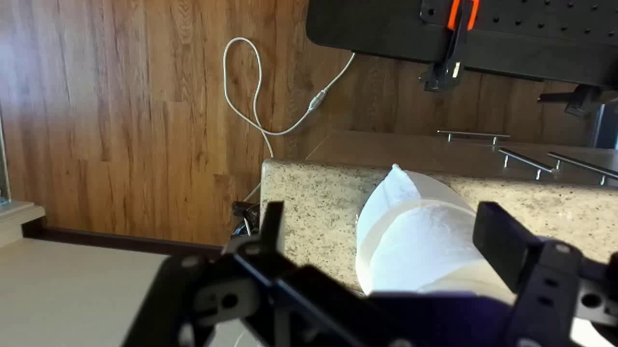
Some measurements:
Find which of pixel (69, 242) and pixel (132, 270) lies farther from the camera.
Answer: Pixel (69, 242).
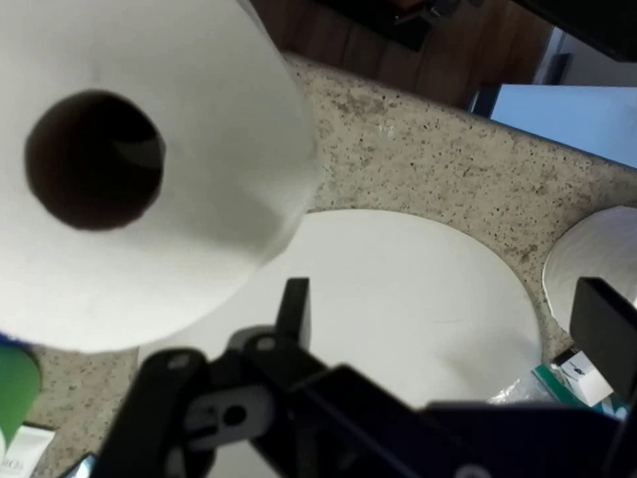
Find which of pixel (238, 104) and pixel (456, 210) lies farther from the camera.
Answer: Pixel (456, 210).
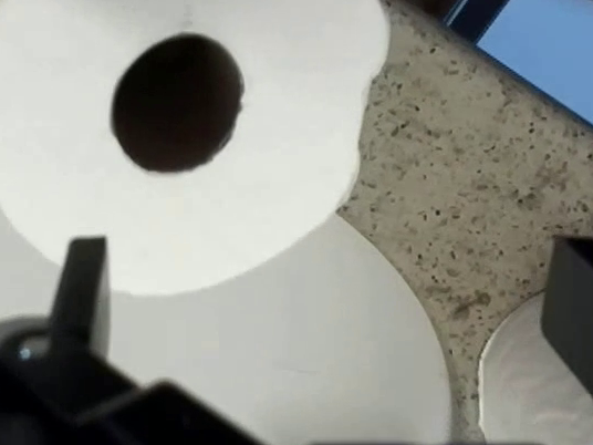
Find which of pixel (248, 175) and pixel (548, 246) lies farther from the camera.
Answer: Pixel (548, 246).
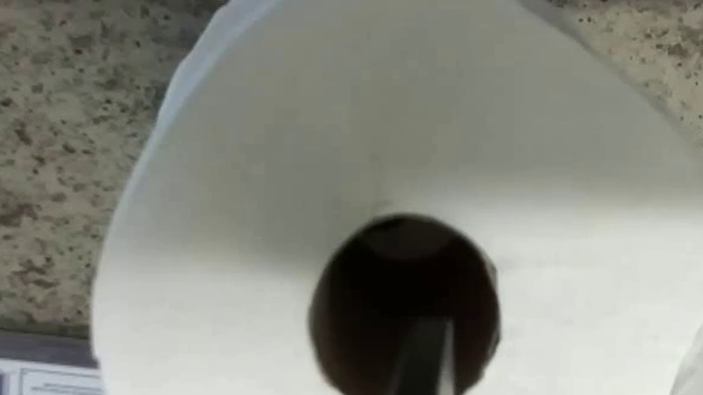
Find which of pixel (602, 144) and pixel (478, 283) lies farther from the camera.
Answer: Pixel (478, 283).
